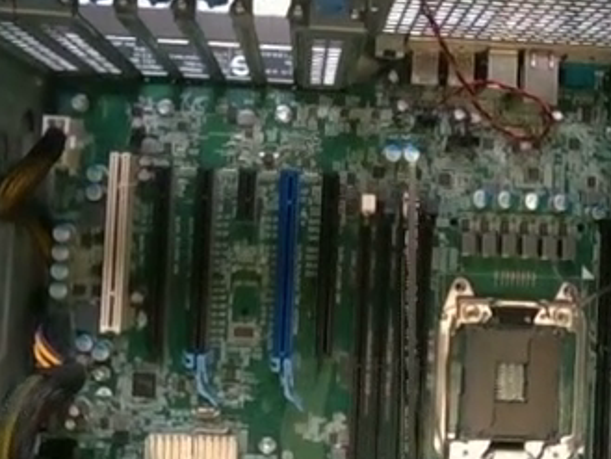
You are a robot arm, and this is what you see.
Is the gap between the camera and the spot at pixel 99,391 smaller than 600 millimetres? Yes.
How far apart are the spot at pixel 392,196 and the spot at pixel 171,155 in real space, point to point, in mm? 112 millimetres.
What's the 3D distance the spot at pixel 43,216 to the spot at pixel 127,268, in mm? 48 millimetres.
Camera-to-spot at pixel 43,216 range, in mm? 361 millimetres.
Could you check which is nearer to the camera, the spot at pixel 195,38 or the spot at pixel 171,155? The spot at pixel 195,38.
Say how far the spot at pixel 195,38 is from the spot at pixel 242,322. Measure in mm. 145 millimetres.
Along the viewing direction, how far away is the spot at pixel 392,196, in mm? 366 millimetres.
